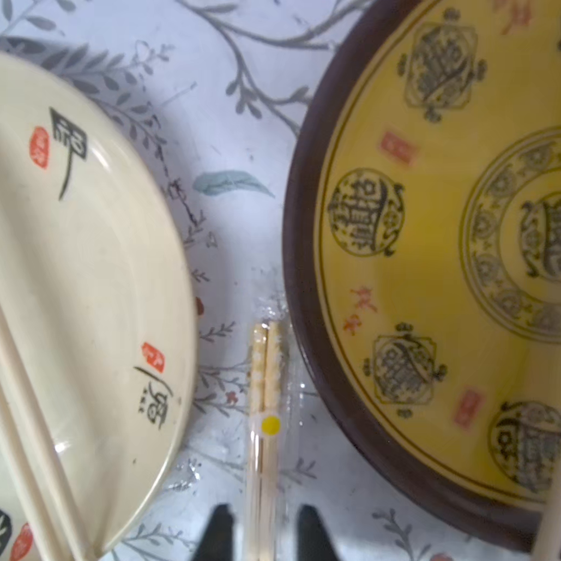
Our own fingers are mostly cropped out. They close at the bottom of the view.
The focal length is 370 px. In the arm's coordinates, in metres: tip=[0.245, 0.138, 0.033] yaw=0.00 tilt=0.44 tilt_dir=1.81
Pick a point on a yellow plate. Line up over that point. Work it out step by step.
Yellow plate: pixel (477, 132)
Spot straight below the gripper: (274, 488)
Offset right in the image ≈ 0.057 m
Offset up in the image ≈ 0.099 m
Image right, in the arm's axes = (cos(yaw), sin(yaw)) = (cos(0.00), sin(0.00)) = (1.000, 0.000)
Image up, in the arm's axes = (-sin(yaw), cos(yaw)) = (0.000, 1.000)
Move = offset right × image right + offset up × image up = 0.057 × (1.000, 0.000) + 0.099 × (0.000, 1.000) = (0.057, 0.099) m
Target = tip + move = (0.245, 0.138) + (0.057, 0.099) = (0.302, 0.237) m
Distance to move = √(0.057² + 0.099²) = 0.114 m
Lined up to begin with (within 0.02 m)? 0.114 ≥ 0.02, so no
